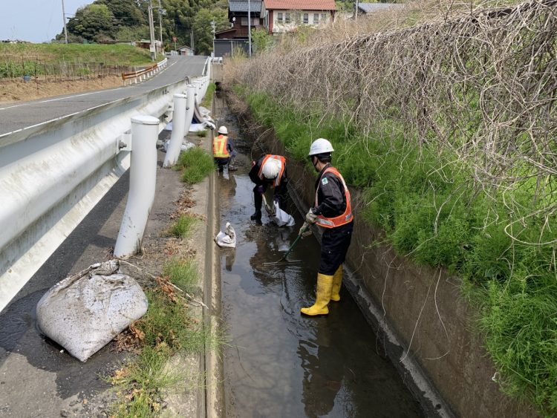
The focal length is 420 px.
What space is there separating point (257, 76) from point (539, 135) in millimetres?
15036

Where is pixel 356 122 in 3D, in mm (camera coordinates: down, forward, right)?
(-1407, 6883, 1267)

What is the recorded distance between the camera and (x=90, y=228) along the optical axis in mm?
4051

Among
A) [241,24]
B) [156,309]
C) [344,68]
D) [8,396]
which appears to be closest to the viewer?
[8,396]

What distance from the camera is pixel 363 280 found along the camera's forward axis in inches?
203

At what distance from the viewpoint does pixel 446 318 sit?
3.29 m

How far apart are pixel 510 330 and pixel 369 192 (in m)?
2.66

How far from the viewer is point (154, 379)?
7.45ft

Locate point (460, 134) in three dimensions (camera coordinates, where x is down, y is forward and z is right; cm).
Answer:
(-78, 445, 192)

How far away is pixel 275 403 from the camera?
366 centimetres

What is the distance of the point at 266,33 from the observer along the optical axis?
1188 inches

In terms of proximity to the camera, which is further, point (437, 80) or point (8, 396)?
point (437, 80)

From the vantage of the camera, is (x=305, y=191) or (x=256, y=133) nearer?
(x=305, y=191)

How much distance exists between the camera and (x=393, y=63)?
207 inches

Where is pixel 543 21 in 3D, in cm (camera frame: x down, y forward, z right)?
(-140, 315, 198)

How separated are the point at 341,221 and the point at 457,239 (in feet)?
5.00

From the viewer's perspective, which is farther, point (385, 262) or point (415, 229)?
point (385, 262)

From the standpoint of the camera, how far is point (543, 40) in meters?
3.13

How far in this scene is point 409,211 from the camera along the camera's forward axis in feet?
13.5

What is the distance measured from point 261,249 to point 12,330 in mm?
4320

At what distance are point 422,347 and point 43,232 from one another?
3106 millimetres

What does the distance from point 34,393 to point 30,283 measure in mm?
1152

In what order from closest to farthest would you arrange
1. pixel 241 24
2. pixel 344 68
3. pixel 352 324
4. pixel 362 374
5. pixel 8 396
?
pixel 8 396 < pixel 362 374 < pixel 352 324 < pixel 344 68 < pixel 241 24
